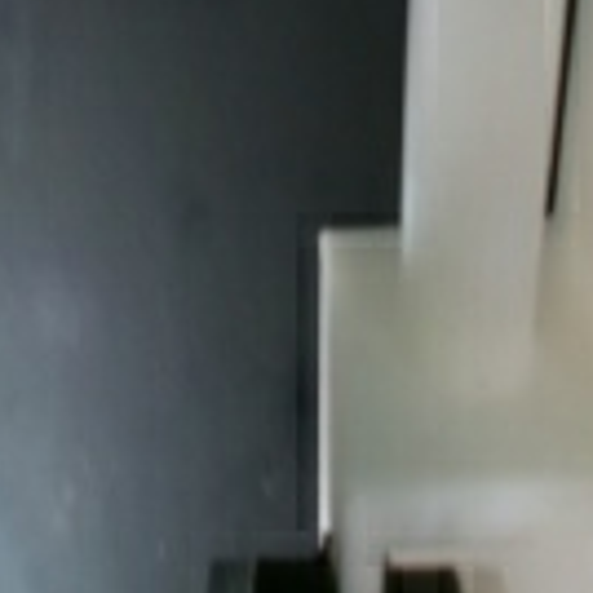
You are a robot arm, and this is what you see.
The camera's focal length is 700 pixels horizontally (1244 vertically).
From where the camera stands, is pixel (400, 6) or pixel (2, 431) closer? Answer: pixel (400, 6)
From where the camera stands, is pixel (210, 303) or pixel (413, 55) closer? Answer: pixel (413, 55)
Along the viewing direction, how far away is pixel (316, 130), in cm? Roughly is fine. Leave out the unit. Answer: 15
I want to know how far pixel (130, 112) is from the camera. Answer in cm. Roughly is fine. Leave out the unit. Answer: 15
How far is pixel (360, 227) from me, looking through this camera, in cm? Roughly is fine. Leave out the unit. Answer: 15
